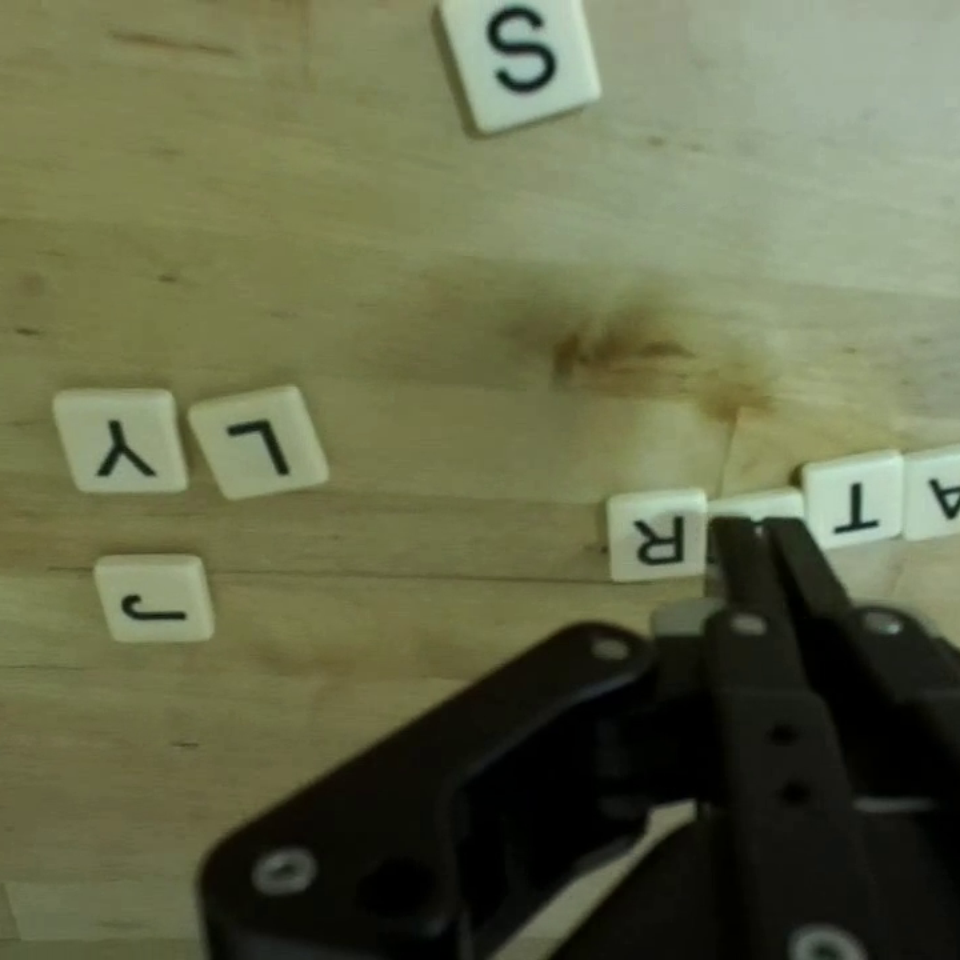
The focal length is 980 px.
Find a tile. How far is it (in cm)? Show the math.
Position in the image: (116, 424)
Edges: (62, 442), (181, 440)
Size in the image = √((181 − 62)² + (442 − 440)²) = 119 px
True size ≈ 1.9 cm
Depth = focal length × true size ÷ size in the image = 980 × 1.9 ÷ 119 = 15.6 cm
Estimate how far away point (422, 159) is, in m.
0.15
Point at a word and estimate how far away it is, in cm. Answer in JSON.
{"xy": [886, 495], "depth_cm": 18.5}
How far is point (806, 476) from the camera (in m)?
0.18
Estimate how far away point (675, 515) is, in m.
0.19
